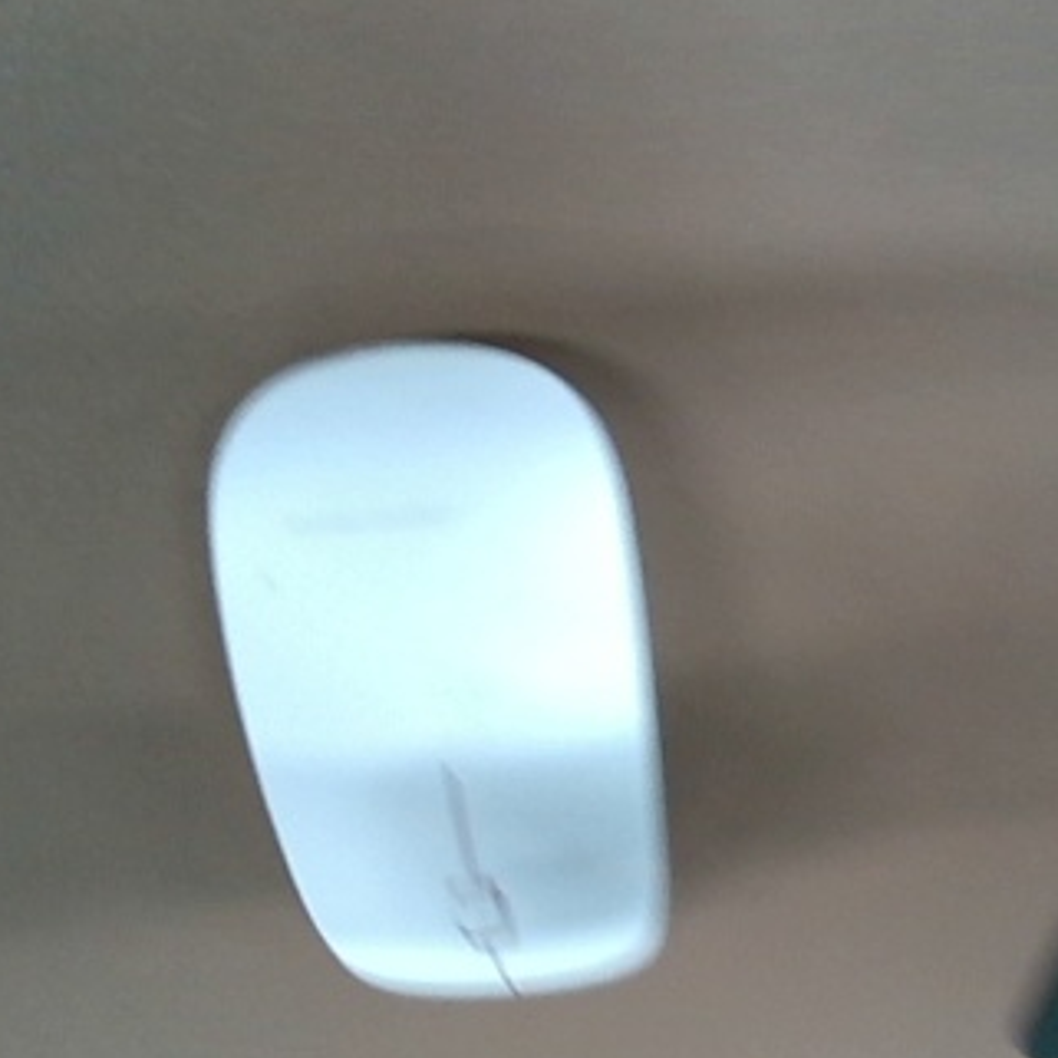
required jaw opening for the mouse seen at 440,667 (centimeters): 6.3
